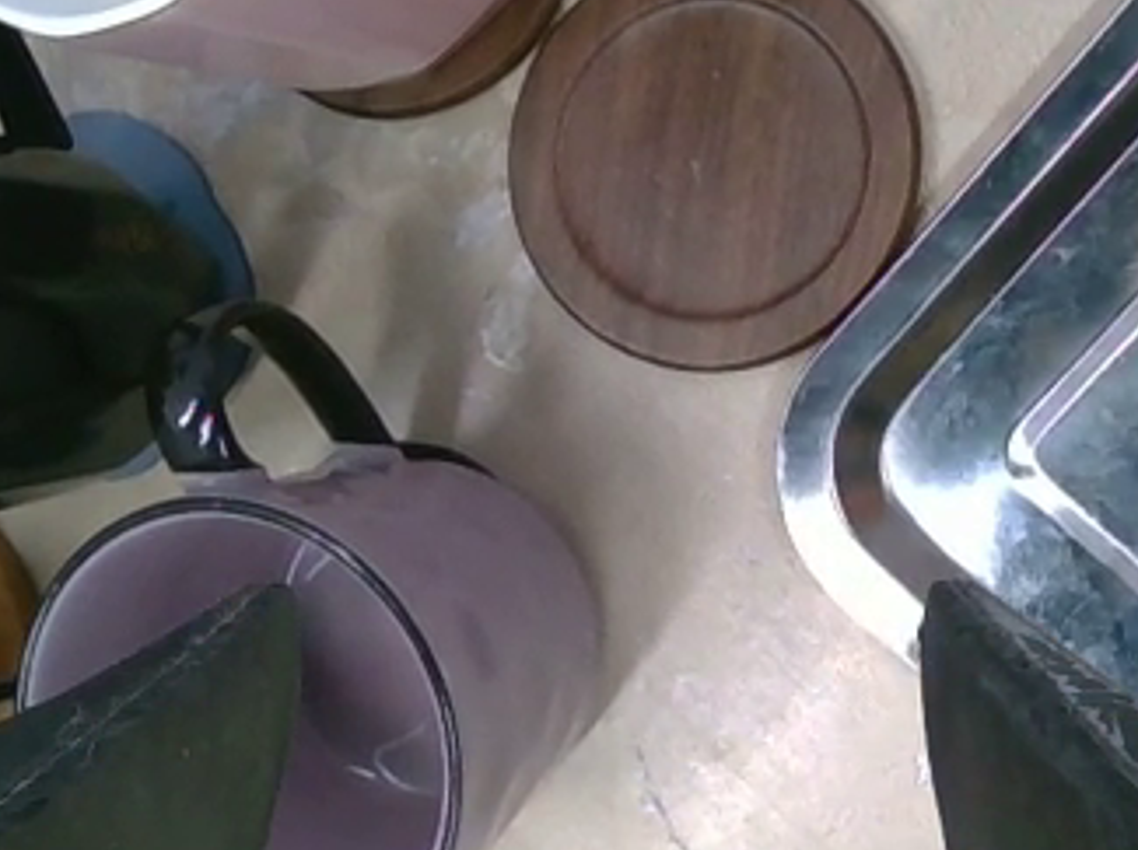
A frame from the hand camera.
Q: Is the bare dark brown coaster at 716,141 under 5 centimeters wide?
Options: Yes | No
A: No
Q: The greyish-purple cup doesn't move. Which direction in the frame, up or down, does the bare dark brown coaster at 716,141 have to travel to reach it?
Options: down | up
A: down
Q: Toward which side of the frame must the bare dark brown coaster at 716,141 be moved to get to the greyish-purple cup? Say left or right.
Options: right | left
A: left
